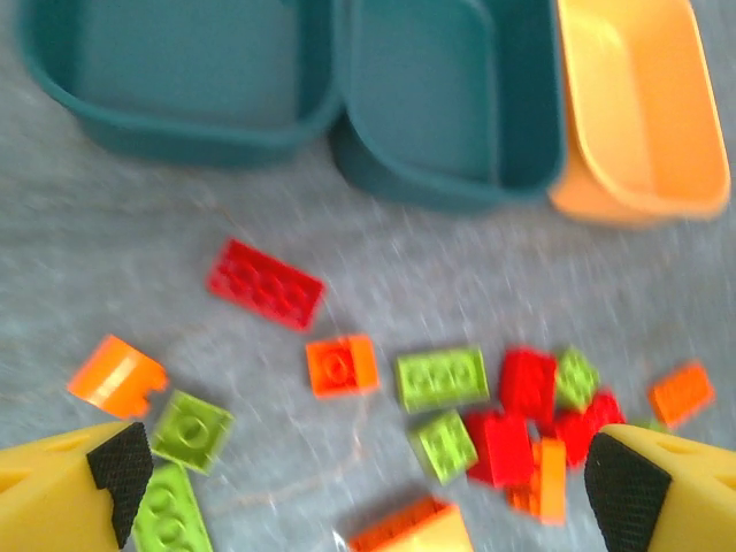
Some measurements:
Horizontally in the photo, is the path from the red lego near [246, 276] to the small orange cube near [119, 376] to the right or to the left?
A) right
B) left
B
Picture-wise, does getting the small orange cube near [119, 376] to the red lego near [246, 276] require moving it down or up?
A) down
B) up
B
